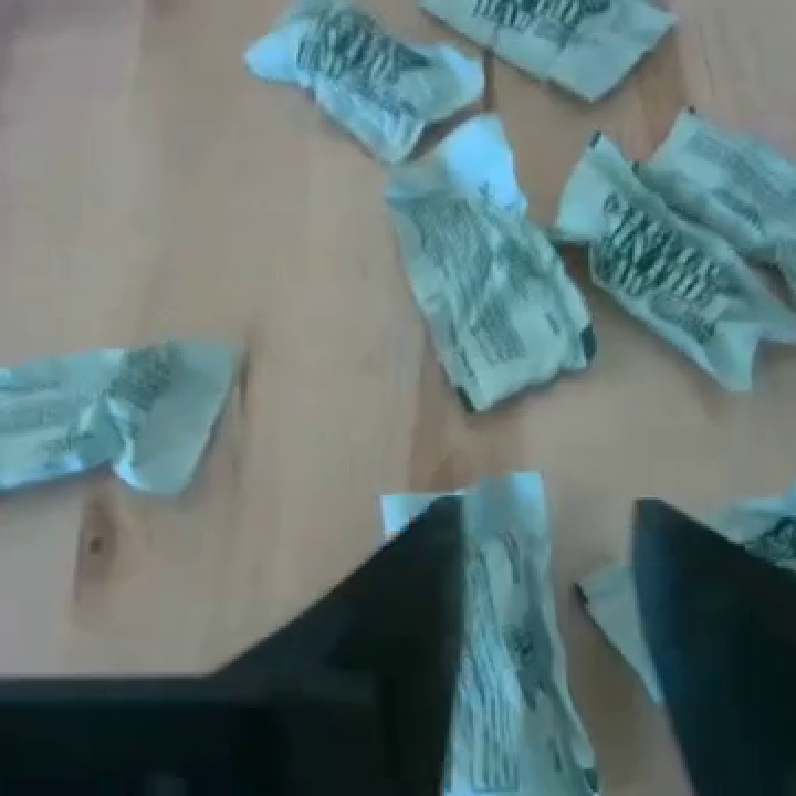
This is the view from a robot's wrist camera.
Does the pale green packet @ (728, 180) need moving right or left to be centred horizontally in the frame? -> left
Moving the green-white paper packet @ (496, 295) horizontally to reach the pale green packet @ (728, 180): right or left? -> right
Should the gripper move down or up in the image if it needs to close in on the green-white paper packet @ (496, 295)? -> up
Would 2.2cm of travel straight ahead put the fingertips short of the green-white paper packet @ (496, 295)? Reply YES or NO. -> YES.
